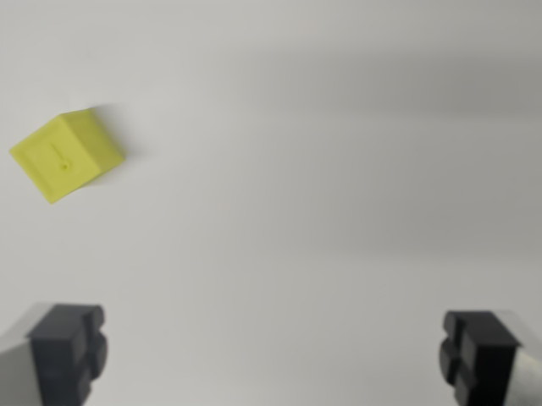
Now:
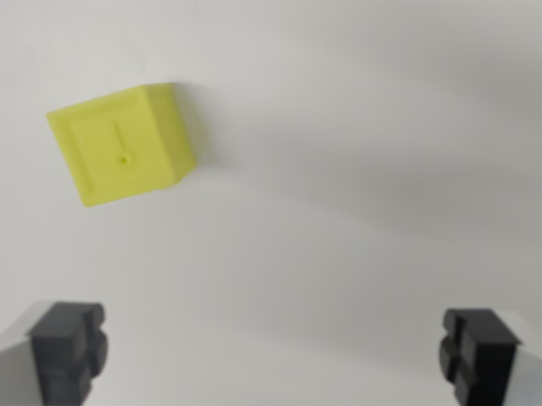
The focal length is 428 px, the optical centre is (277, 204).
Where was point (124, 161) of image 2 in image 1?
[65, 167]
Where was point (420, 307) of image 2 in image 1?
[319, 220]
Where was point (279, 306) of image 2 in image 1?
[218, 246]
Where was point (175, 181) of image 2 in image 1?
[101, 171]
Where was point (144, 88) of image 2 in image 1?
[62, 116]
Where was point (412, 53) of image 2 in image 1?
[245, 39]
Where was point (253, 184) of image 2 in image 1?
[169, 163]
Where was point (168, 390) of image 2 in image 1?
[161, 330]
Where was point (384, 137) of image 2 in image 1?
[248, 103]
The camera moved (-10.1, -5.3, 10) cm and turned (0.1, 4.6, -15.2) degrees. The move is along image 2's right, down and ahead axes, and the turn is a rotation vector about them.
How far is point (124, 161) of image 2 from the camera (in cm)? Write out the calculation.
Match in image 1: (65, 167)
Lens distortion: small
Corrected for the turn = (65, 167) rotated by (-0.1, -4.6, 15.2) degrees = (39, 105)
Disparity in x = 39 - 124 = -85 px
Pixels from centre = 39 - 277 = -238 px
Depth = (focal length * move right - pixels from centre * move ahead) / disparity = (428 * (-10.1) - (-238) * 10) / (-85) = (-4322.8 - (-2380)) / (-85) = -1942.8 / (-85) = 22.9 cm
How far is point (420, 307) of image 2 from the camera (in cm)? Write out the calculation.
Match in image 1: (319, 220)
Lens distortion: small
Corrected for the turn = (319, 220) rotated by (-0.1, -4.6, 15.2) degrees = (279, 227)
Disparity in x = 279 - 420 = -141 px
Pixels from centre = 279 - 277 = 2 px
Depth = (focal length * move right - pixels from centre * move ahead) / disparity = (428 * (-10.1) - 2 * 10) / (-141) = (-4322.8 - 20) / (-141) = -4342.8 / (-141) = 30.8 cm
